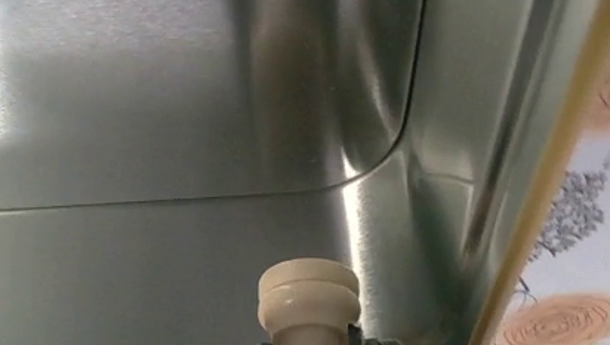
Estimate the true distance between point (279, 98) and point (317, 156). Give it in millimetres.

20 mm.

Give me the depth of point (319, 86).
[A] 222 mm
[B] 76 mm
[C] 380 mm
[D] 129 mm

[D] 129 mm

What distance separates point (327, 58) from the camera?
[A] 124 mm
[B] 197 mm

[A] 124 mm

Order point (317, 156) and point (273, 52) by distance to the camera: which is closest?
[A] point (273, 52)
[B] point (317, 156)

[A] point (273, 52)

